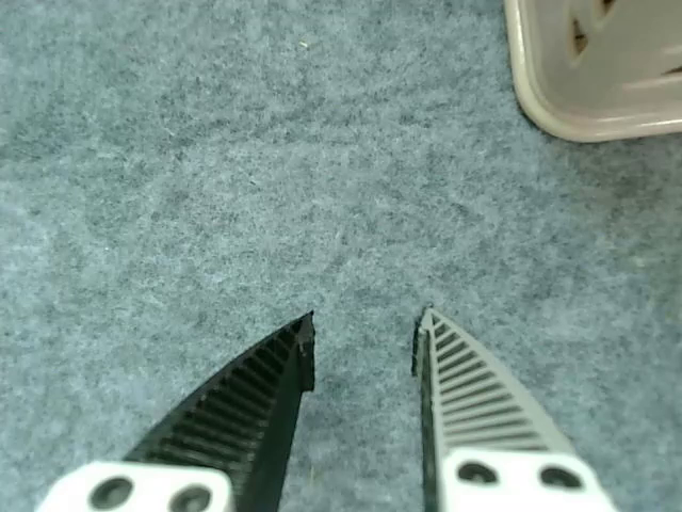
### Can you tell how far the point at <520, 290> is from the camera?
I'd estimate 122mm.

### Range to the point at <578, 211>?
The point at <578, 211> sits about 121mm away.

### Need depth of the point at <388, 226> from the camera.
The depth is 128mm.

